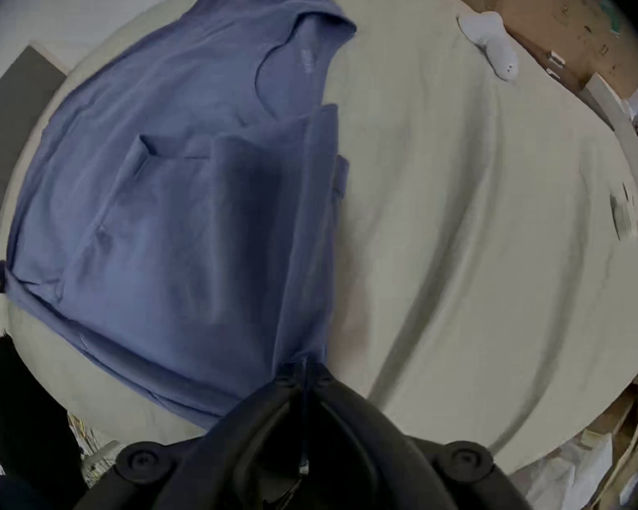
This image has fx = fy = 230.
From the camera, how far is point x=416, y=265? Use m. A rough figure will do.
0.11 metres

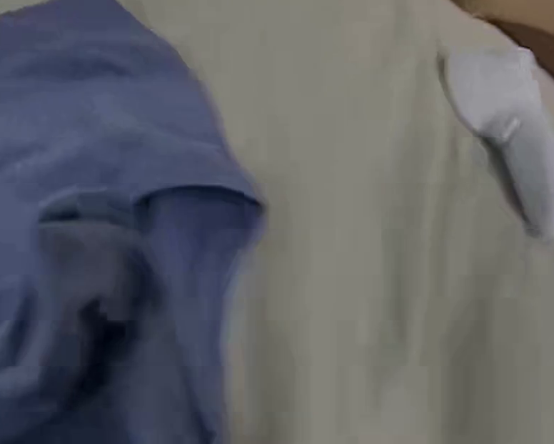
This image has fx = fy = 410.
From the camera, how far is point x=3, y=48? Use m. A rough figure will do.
0.22 metres

